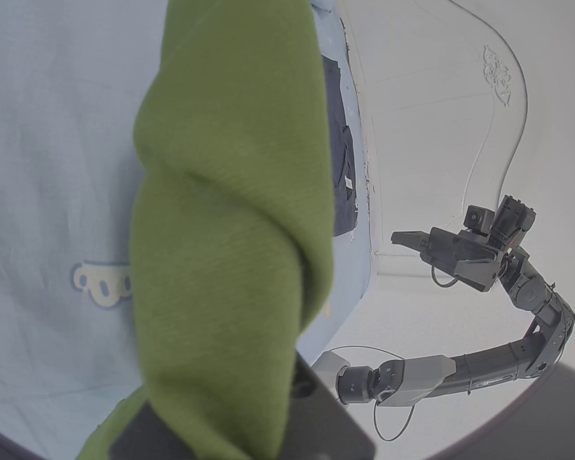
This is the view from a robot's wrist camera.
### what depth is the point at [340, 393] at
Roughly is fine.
About 453 mm

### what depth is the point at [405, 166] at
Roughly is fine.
About 793 mm

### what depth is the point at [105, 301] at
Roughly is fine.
About 137 mm

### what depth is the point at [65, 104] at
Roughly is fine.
About 96 mm

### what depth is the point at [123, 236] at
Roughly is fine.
About 148 mm

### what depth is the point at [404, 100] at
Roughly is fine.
About 749 mm

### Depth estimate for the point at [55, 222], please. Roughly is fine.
About 103 mm

